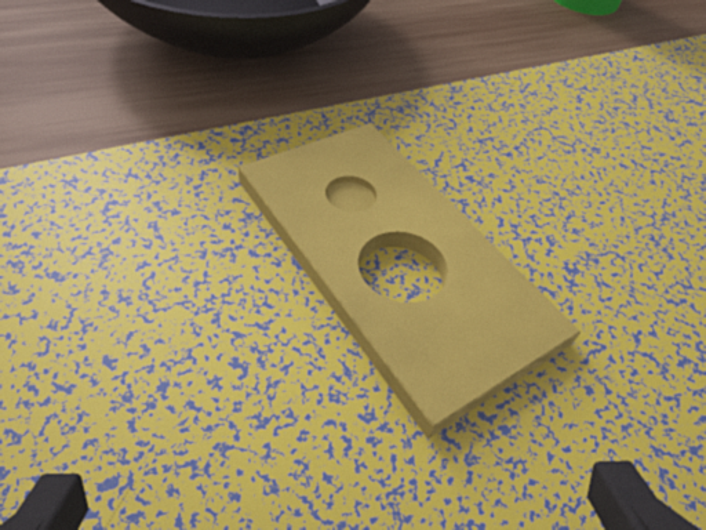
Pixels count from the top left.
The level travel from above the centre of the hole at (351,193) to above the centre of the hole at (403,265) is 0.04 m.
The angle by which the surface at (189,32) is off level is 62°.
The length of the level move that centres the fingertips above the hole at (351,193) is 0.11 m.
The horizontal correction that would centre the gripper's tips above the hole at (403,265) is 0.08 m.
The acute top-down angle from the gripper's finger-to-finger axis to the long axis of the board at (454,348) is 58°.
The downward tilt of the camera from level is 51°.
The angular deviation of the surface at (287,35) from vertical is 31°.
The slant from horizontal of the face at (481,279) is 0°.
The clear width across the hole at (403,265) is 0.03 m.
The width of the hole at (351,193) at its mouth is 0.02 m.
